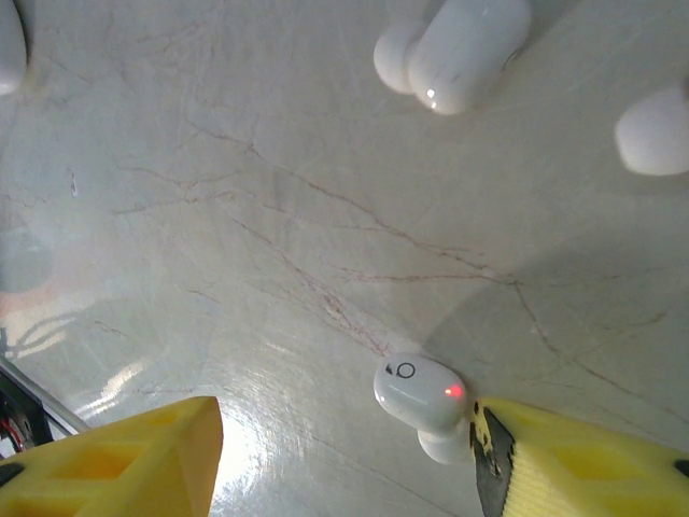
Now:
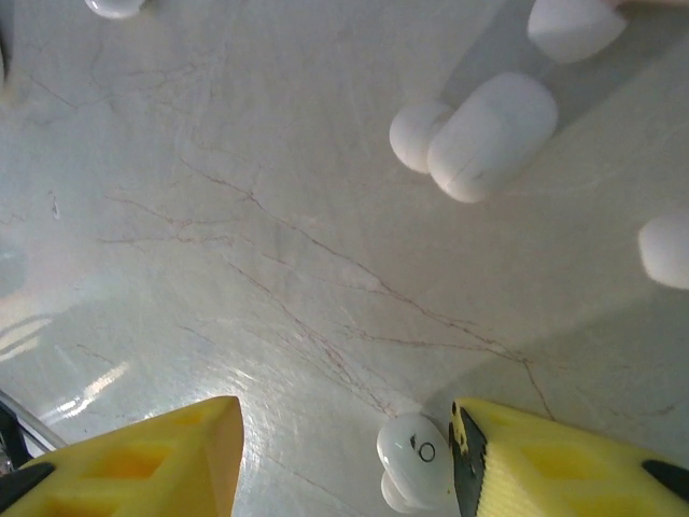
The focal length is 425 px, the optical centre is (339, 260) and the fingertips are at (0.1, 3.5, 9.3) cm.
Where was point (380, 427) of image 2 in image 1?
[377, 368]
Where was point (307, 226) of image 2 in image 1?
[303, 170]
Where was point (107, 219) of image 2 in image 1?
[120, 189]
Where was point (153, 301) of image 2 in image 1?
[164, 267]
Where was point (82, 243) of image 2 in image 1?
[98, 218]
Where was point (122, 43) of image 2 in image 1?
[130, 11]
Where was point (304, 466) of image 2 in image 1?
[308, 423]
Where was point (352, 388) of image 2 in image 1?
[351, 333]
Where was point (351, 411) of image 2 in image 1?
[351, 358]
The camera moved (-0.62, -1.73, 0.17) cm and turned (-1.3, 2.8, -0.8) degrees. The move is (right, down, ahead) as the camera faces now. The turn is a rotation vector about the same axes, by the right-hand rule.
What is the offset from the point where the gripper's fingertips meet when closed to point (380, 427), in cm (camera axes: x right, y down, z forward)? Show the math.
Match in image 1: (377, 368)
Lens distortion: small
Without the rotation = (377, 368) rotated by (1.3, -2.8, 0.8) degrees = (355, 358)
Shift in y = 358 − 427 = -69 px
Pixels from centre = 358 − 260 = 98 px
Depth = (focal length × move down − pixels from centre × move ahead) / shift = (425 × (-1.73) − 98 × 0.17) / (-69) = (-735.25 − 16.66) / (-69) = -751.91 / (-69) = 10.9 cm
Right of the camera = (x − centre x) × depth / focal length = (380 − 339) × 10.9 / 425 = 1.1 cm
Down from the camera = (y − centre y) × depth / focal length = (427 − 260) × 10.9 / 425 = 4.3 cm
From the fingertips = (right, down, depth) − fingertips = (1.1, 4.3, 10.9) − (0.1, 3.5, 9.3) = (1.0, 0.8, 1.6) cm
Between the fingers? maybe
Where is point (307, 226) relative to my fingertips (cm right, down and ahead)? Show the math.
Match in image 1: (303, 170)
Lens distortion: small
Without the rotation = (303, 170) rotated by (1.3, -2.8, 0.8) degrees = (283, 159)
Shift in y = 159 − 226 = -67 px
Pixels from centre = 159 − 260 = -101 px
Depth = (focal length × move down − pixels from centre × move ahead) / shift = (425 × (-1.73) − (-101) × 0.17) / (-67) = (-735.25 − (-17.17)) / (-67) = -718.08 / (-67) = 10.7 cm
Right of the camera = (x − centre x) × depth / focal length = (307 − 339) × 10.7 / 425 = -0.8 cm
Down from the camera = (y − centre y) × depth / focal length = (226 − 260) × 10.7 / 425 = -0.9 cm
From the fingertips = (right, down, depth) − fingertips = (-0.8, -0.9, 10.7) − (0.1, 3.5, 9.3) = (-0.9, -4.4, 1.4) cm
Between the fingers? no
